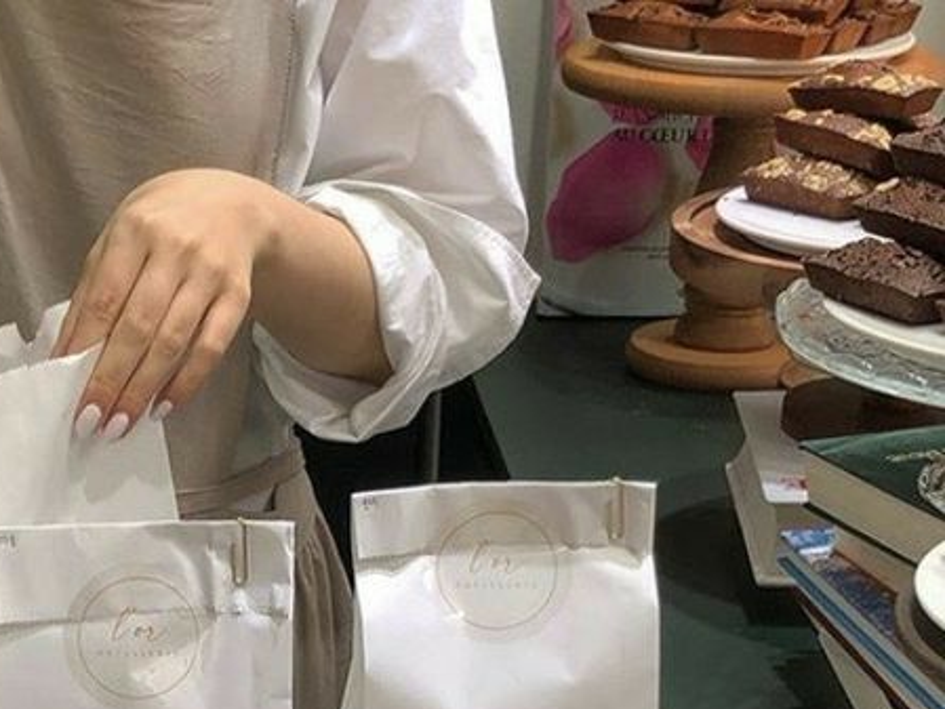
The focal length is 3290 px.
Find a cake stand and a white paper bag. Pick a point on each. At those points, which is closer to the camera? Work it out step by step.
Cake stand: at (697, 249), depth: about 194.5 cm
White paper bag: at (17, 493), depth: about 135.9 cm
Compare the depths: 135.9 < 194.5
Closer: white paper bag
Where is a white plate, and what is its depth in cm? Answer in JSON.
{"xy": [756, 62], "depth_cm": 201.9}
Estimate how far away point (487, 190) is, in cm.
161.8
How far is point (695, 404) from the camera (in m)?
2.081
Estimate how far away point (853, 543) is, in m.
1.593
